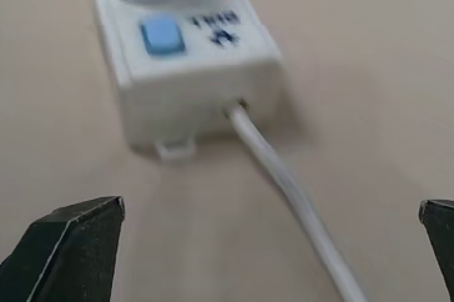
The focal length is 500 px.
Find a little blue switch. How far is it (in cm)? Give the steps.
Location: (161, 36)
Endpoints: (143, 42), (180, 30)
Apparent span = √((180 - 143)² + (42 - 30)²) = 39 px
Actual span ≈ 1.4 cm
Distance from the camera = focal length × actual span / apparent span = 500 × 1.4 / 39 = 17.9 cm
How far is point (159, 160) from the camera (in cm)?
18.9
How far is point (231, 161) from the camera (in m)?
0.19
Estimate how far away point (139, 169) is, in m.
0.18
